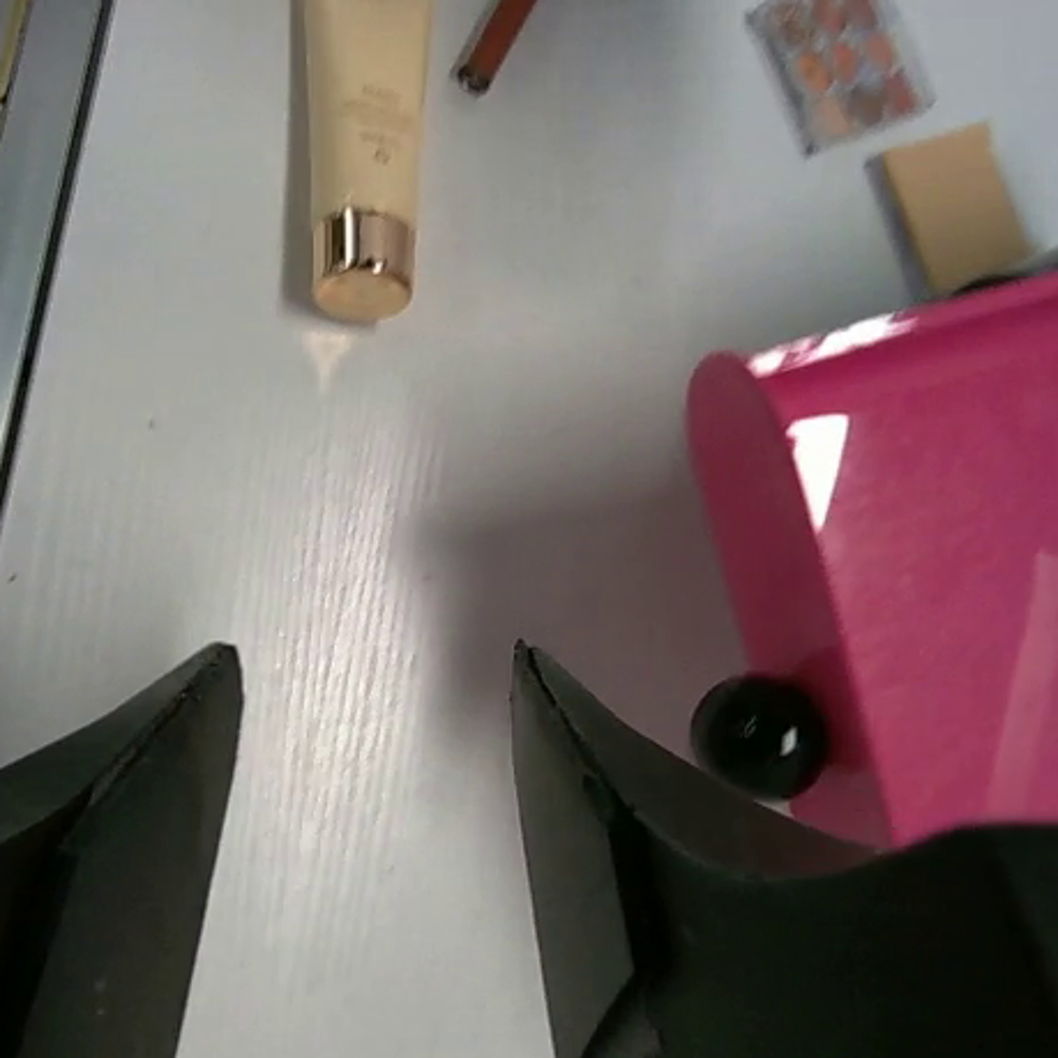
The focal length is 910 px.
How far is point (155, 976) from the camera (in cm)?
10.0
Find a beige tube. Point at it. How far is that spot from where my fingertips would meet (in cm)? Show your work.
Where the fingertips would meet: at (374, 667), depth: about 14.9 cm
Beige tube: at (363, 44), depth: about 29.6 cm
Forward = object depth - fingertip depth = 29.6 - 14.9 = 14.7 cm
Right of the fingertips: about -1.0 cm
Down from the fingertips: about -18.9 cm
Distance = sqrt(forward^2 + right^2 + down^2) = sqrt(14.7^2 + (-1.0)^2 + (-18.9)^2) = 24.0 cm
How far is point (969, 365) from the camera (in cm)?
21.7
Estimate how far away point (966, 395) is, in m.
0.217
